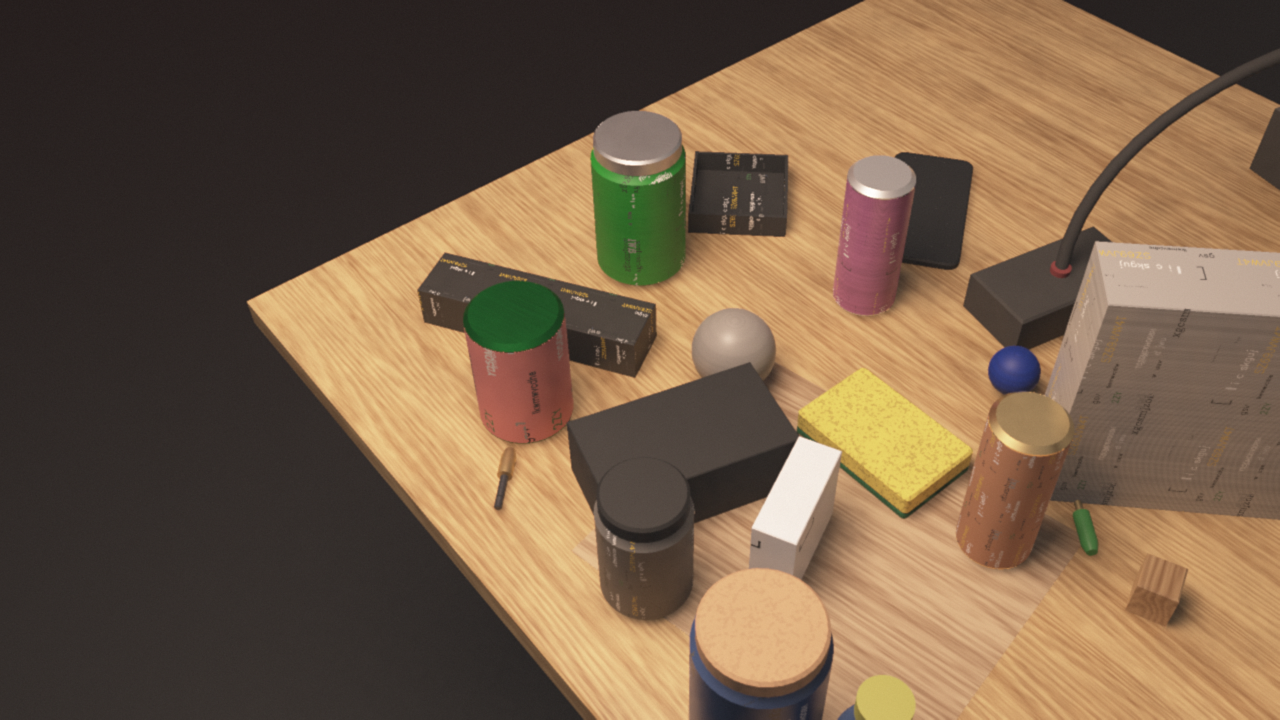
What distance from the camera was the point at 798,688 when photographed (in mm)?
638

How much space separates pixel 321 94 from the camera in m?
2.742

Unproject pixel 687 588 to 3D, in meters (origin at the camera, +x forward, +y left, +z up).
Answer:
(0.812, -0.032, -0.155)

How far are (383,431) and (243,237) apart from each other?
1.606 m

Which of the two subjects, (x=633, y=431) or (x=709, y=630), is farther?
(x=633, y=431)

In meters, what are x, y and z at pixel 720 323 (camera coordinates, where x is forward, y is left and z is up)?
(0.921, -0.062, 0.028)

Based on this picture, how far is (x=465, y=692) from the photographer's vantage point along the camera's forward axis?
170.5 centimetres

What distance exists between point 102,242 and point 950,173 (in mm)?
1869

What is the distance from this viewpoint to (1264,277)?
74.8 centimetres

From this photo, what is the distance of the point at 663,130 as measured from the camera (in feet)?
3.204

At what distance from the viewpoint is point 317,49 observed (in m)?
2.873

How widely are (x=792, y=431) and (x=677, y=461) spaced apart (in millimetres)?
86

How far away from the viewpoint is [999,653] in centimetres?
79.4

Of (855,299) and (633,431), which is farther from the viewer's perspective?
(855,299)

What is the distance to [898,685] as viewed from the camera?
62.2 centimetres

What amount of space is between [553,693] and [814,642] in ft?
3.694

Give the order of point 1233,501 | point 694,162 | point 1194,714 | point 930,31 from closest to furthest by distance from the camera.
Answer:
point 1194,714 < point 1233,501 < point 694,162 < point 930,31
